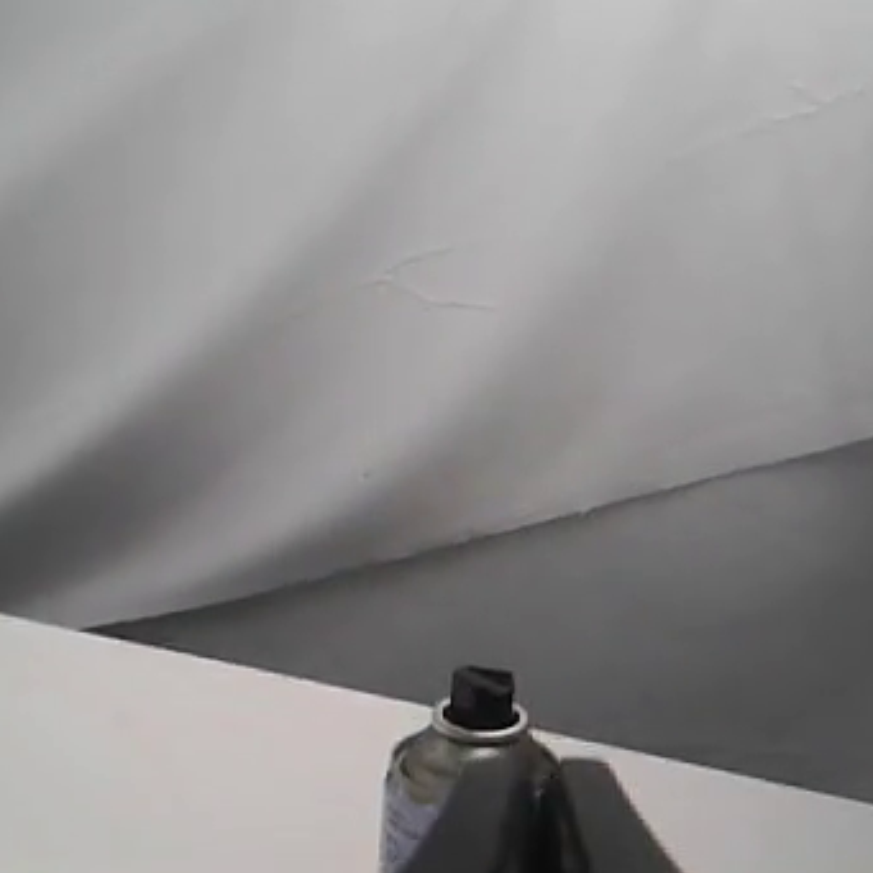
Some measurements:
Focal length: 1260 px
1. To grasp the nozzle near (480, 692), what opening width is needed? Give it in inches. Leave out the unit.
0.9
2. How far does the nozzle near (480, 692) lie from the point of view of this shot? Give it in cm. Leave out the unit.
41.2
